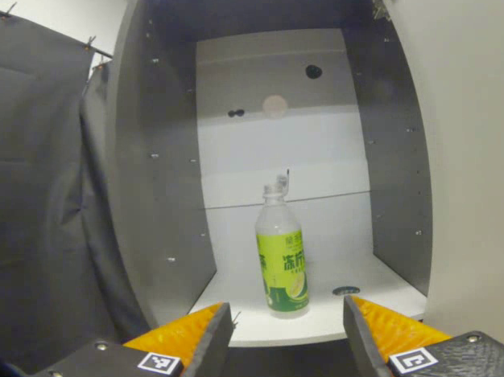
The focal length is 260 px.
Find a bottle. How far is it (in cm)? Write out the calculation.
Pixel: (279, 235)
Endpoints: (259, 250), (302, 244)
Apparent size = √((302 - 259)² + (250 - 244)²) = 43 px
Physical size ≈ 5.9 cm
Distance = focal length × physical size / apparent size = 260 × 5.9 / 43 = 35.7 cm
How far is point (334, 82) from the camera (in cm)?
56.6
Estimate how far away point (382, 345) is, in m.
0.083
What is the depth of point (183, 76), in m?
0.486
